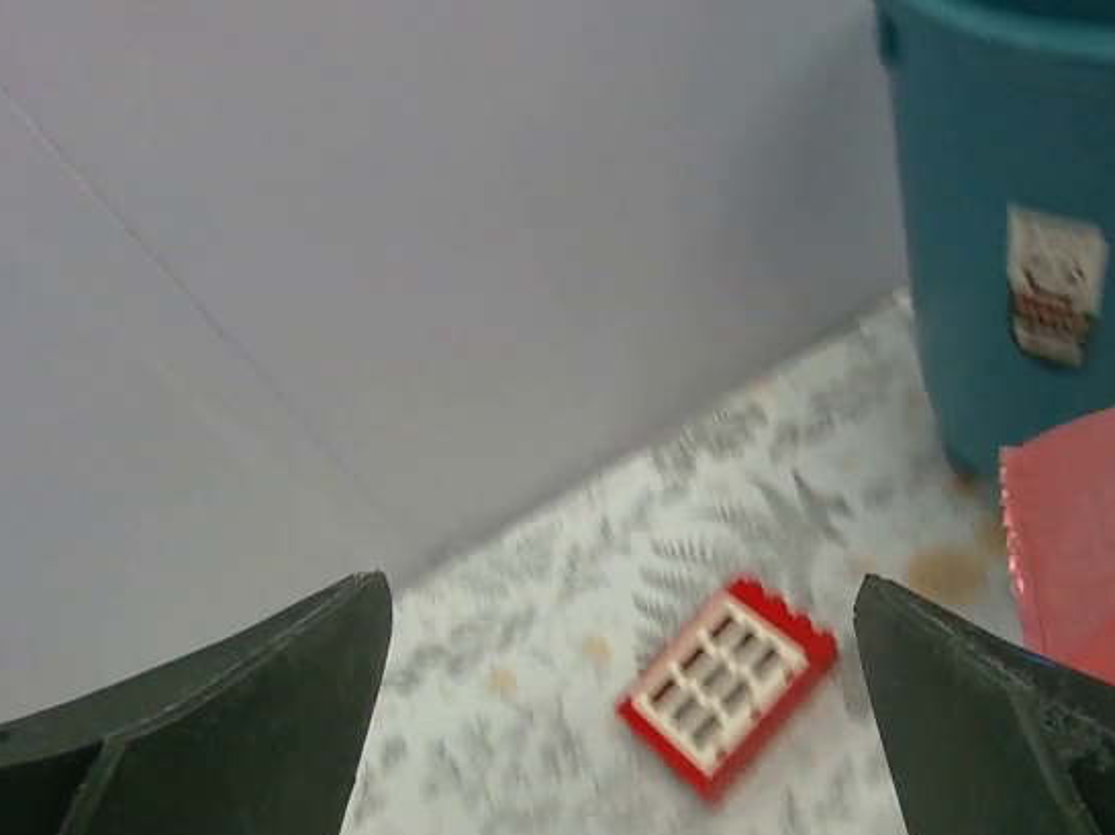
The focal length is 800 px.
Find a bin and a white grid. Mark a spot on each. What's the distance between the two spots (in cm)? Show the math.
Bin: at (1099, 154), depth ≈ 22.2 cm
White grid: at (721, 674), depth ≈ 39.2 cm
Gap across the image ≈ 20.3 cm
Depth gap = 39.2 − 22.2 = 17.0 cm
Distance = √(gap across the image² + depth gap²) = √(20.3² + 17.0²) = 26.5 cm
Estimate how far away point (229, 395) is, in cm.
39.2
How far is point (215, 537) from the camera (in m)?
0.441
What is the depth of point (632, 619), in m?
0.462
